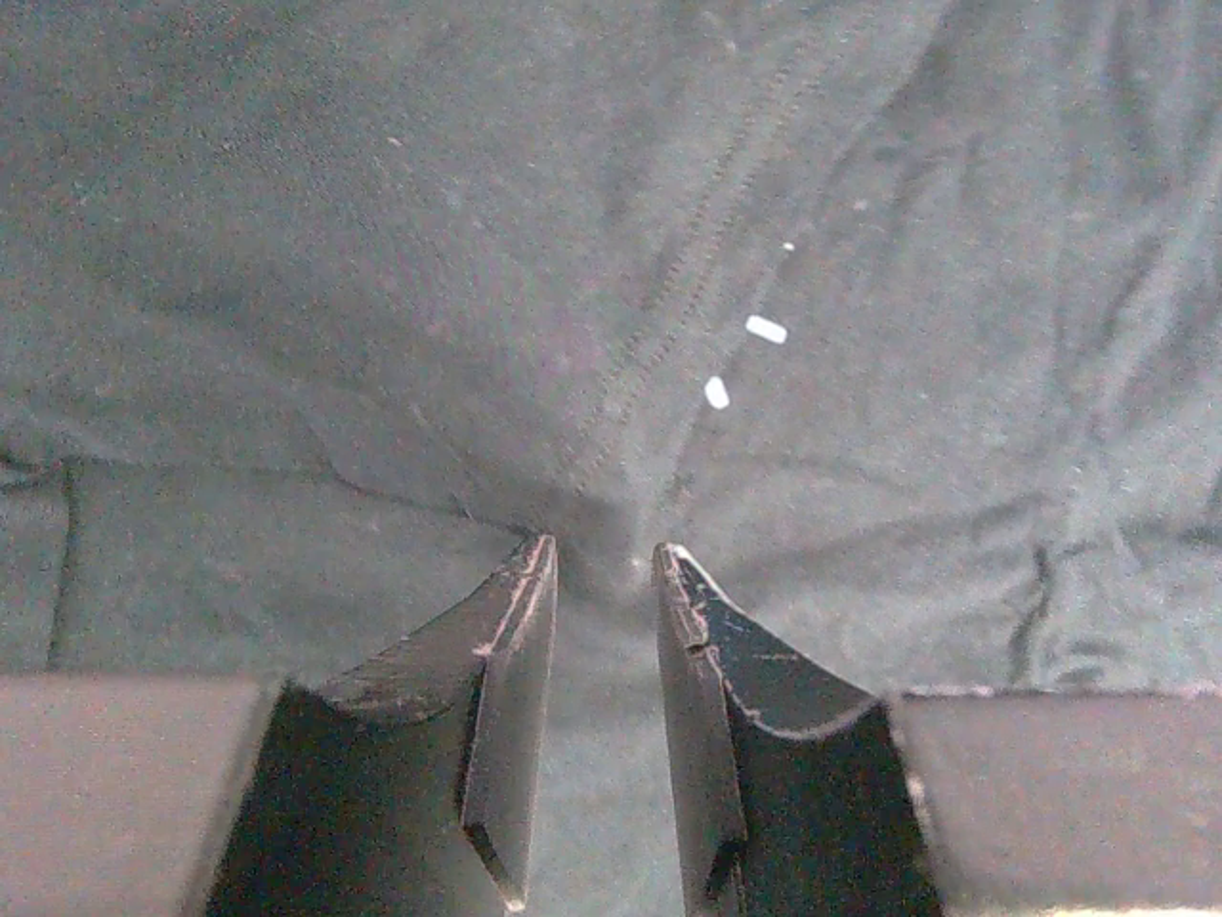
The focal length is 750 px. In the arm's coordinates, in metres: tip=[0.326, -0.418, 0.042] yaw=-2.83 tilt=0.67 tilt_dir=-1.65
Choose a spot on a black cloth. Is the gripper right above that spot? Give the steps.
Black cloth: pixel (379, 285)
Spot straight below the gripper: (581, 532)
Error right in the image ~ -0.040 m
Error up in the image ~ 0.053 m
Image right, in the arm's axes = (cos(yaw), sin(yaw)) = (cos(-2.83), sin(-2.83)) = (-0.952, -0.307)
Image up, in the arm's axes = (-sin(yaw), cos(yaw)) = (0.307, -0.952)
Move = error right * image right + error up * image up = -0.040 * (-0.952, -0.307) + 0.053 * (0.307, -0.952) = (0.054, -0.038) m
Goal = tip + move = (0.326, -0.418) + (0.054, -0.038) = (0.380, -0.456) m
Distance to move = sqrt(0.054**2 + (-0.038)**2) = 0.066 m
Lined up (within 0.02 m)? 0.066 >= 0.02, so no
